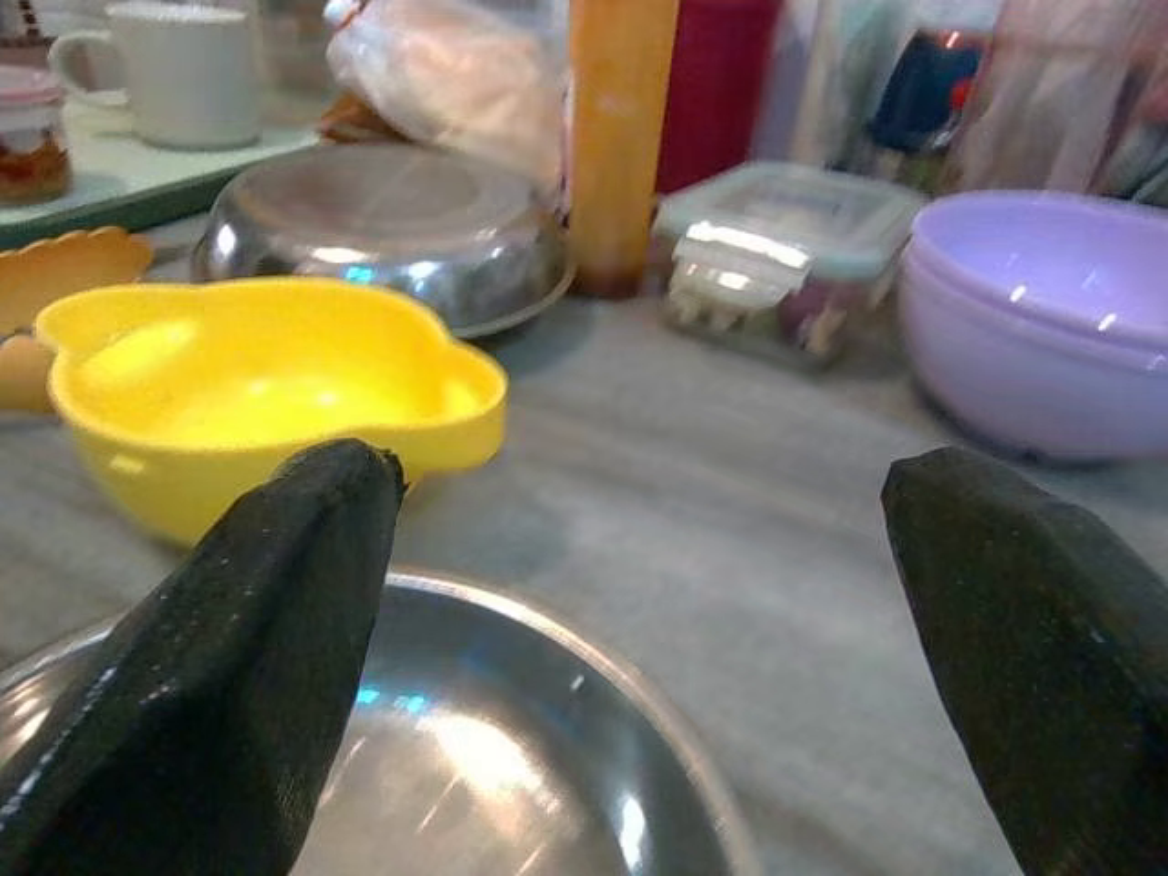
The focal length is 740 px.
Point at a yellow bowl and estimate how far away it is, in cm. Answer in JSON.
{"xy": [256, 393], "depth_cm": 26.6}
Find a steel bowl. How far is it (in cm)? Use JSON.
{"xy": [493, 749], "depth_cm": 15.1}
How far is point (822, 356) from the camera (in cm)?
33.6
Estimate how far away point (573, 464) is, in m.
0.260
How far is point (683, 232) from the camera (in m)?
0.342
